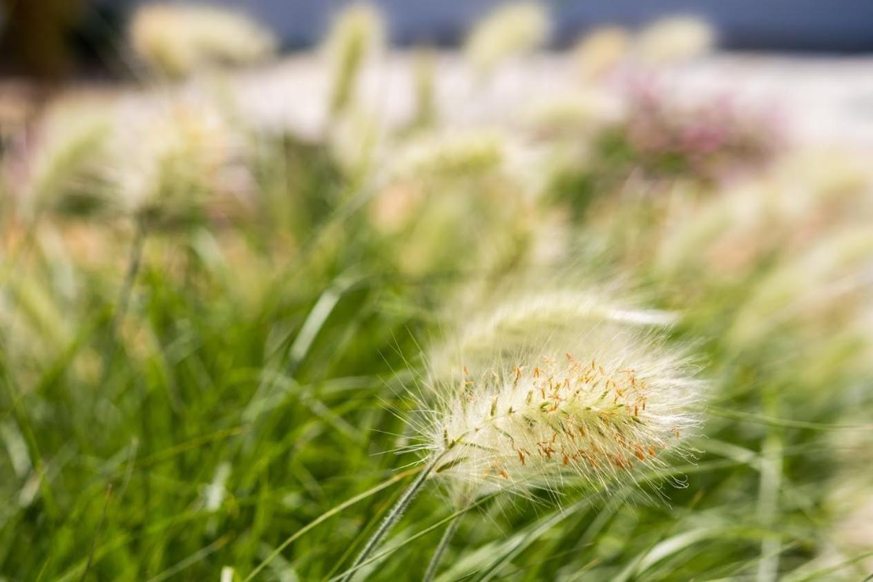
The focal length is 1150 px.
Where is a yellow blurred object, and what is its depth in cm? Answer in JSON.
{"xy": [674, 40], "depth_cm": 107.5}
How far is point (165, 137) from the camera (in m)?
0.723
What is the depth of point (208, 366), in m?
0.867
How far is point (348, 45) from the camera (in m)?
0.925
